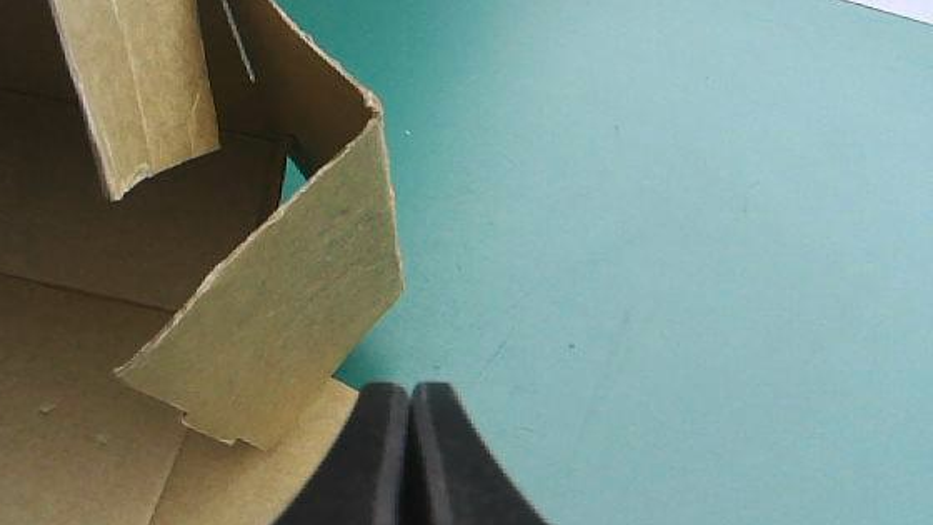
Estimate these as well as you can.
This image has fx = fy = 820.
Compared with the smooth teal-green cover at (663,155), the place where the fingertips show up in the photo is lower.
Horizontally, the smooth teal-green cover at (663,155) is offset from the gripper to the right.
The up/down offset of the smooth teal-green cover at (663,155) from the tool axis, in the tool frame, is 7.1cm down.
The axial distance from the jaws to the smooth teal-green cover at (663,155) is 40.3cm.
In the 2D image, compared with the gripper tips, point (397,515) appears lower.
